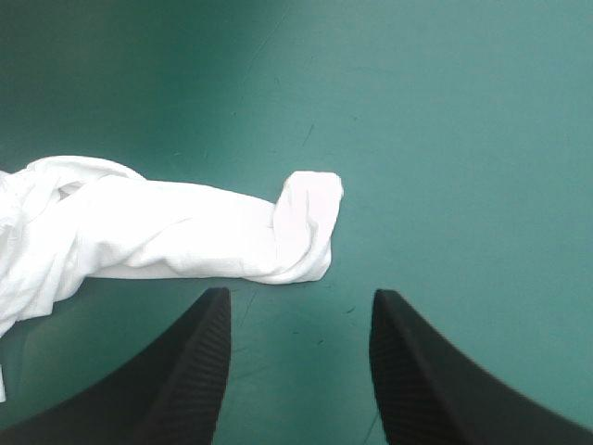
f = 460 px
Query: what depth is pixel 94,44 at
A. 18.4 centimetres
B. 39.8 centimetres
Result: B.
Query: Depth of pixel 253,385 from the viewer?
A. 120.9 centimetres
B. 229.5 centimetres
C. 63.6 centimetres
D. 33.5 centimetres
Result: D.
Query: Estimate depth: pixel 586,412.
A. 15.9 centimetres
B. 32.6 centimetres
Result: B.
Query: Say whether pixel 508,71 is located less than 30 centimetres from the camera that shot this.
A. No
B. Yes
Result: A.
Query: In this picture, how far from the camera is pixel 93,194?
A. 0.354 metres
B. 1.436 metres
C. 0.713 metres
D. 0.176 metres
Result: A.
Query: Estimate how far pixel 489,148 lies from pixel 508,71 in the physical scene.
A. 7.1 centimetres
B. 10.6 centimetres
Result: A.
